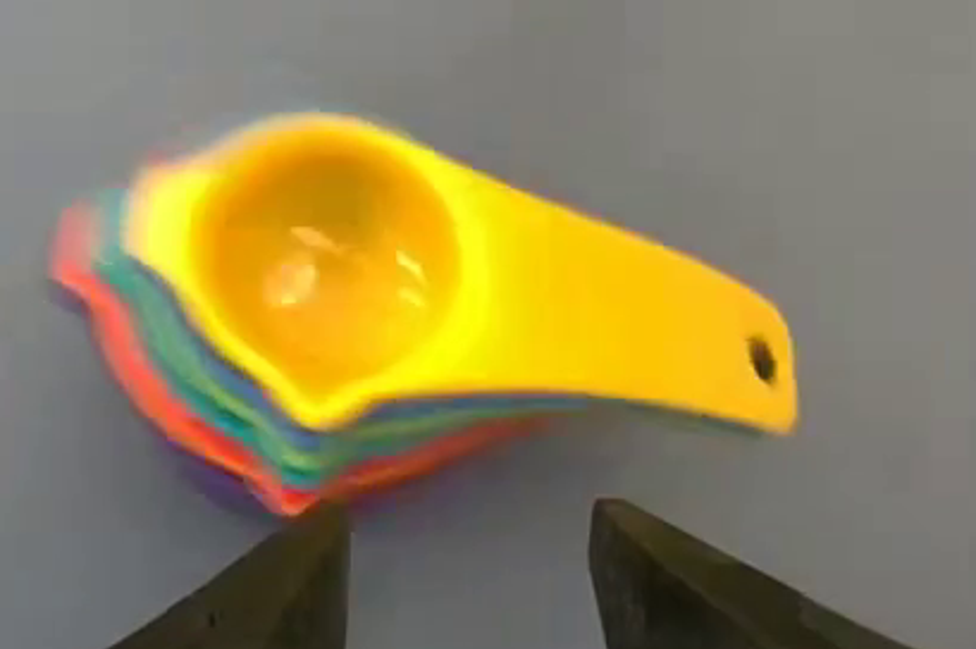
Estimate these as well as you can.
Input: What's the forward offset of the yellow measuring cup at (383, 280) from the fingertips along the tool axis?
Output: 0.043 m
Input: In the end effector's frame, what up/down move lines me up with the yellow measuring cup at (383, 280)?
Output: 0.027 m up
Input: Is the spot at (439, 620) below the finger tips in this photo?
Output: yes
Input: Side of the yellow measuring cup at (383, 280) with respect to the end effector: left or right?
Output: left
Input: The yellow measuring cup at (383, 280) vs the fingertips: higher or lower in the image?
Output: higher
